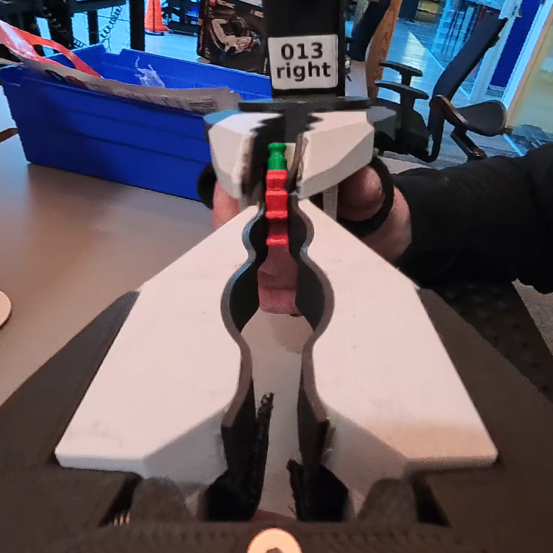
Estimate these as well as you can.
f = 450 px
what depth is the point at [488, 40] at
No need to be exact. Around 1.8 m.
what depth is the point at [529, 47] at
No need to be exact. Around 3.6 m.
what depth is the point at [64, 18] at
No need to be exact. Around 2.7 m.
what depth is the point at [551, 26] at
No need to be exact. Around 3.4 m.
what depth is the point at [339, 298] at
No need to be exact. Around 0.1 m.
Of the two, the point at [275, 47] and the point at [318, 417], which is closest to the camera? The point at [318, 417].
